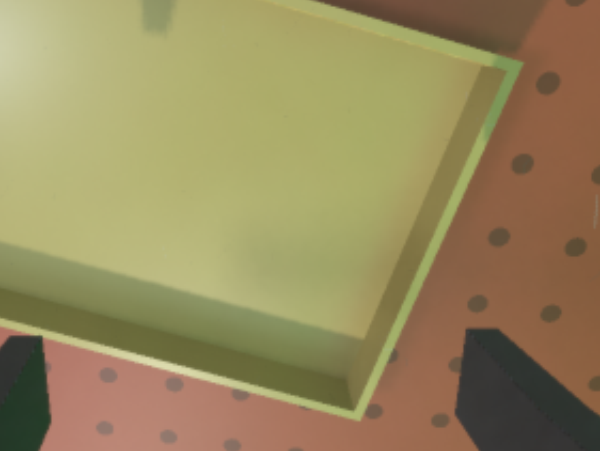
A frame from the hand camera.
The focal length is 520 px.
Give me the range from the camera to the tray at pixel (174, 157). Round it. Tell me briefly.
That's 17 cm.
which one closer to camera, the spot at pixel (419, 56) or the spot at pixel (144, 375)? Tell me briefly.
The spot at pixel (419, 56) is closer.
What's the camera's distance to the spot at pixel (408, 18)? Round it. Tell me briefly.
Its depth is about 16 cm.
Estimate how far from the lens the spot at pixel (492, 122) is. Round it. Tell me briefly.
Roughly 16 cm from the viewpoint.
So how far away from us is the spot at pixel (483, 60) in this picture? Round it. Tell me briefly.
About 15 cm.
